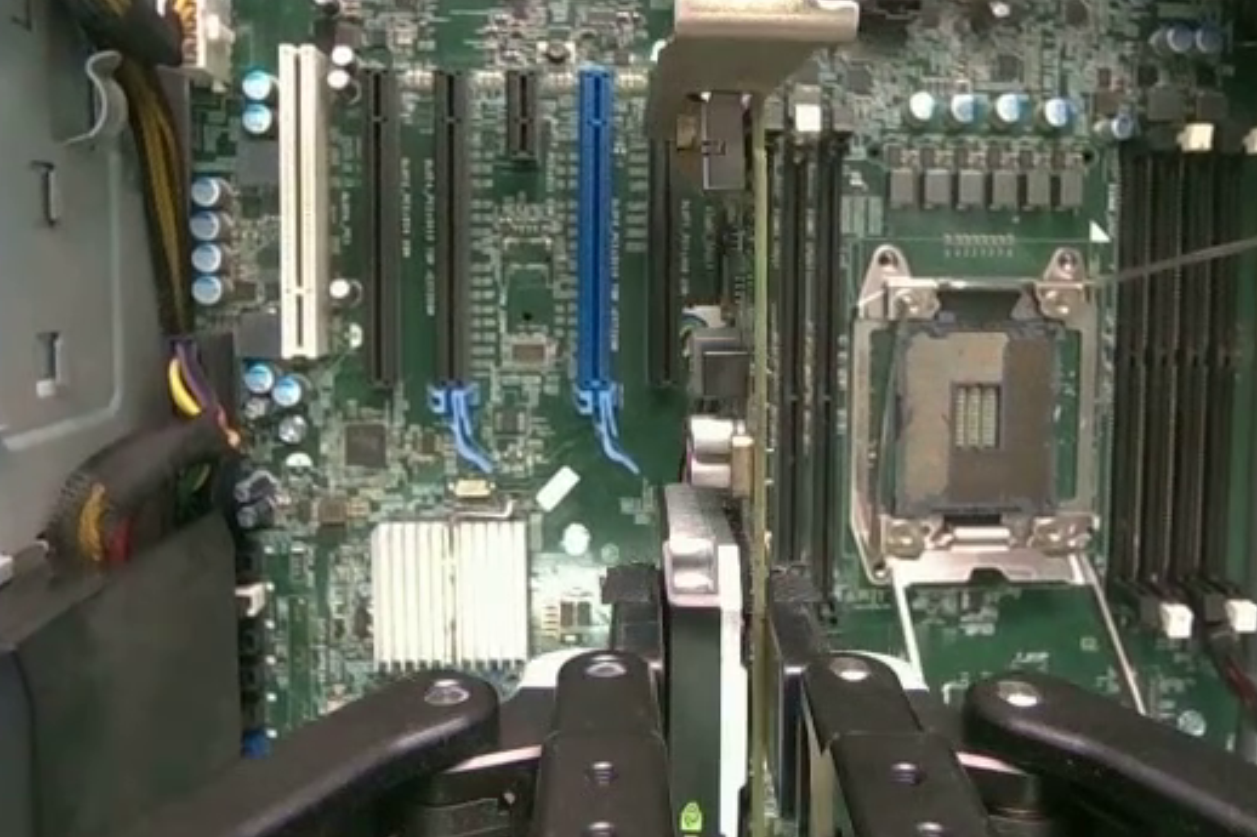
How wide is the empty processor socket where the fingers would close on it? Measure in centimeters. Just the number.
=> 7.8
